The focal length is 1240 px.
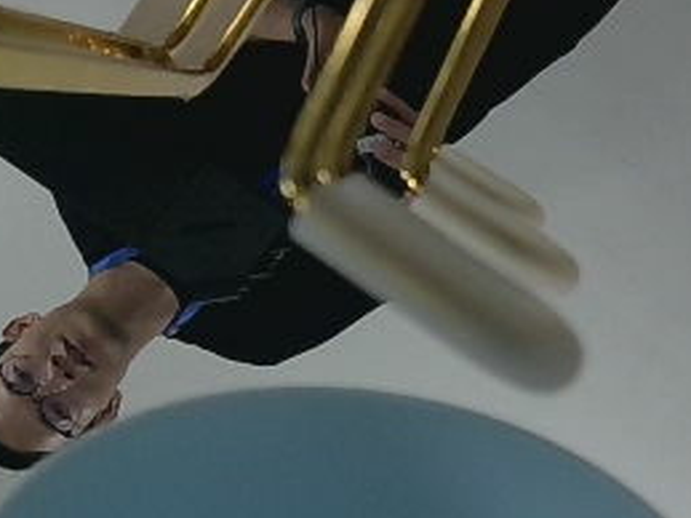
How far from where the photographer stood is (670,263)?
8.853ft

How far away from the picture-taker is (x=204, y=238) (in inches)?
48.78

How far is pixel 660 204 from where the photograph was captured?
2.662 meters

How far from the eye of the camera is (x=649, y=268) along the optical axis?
269.5 cm

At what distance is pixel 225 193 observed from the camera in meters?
1.228
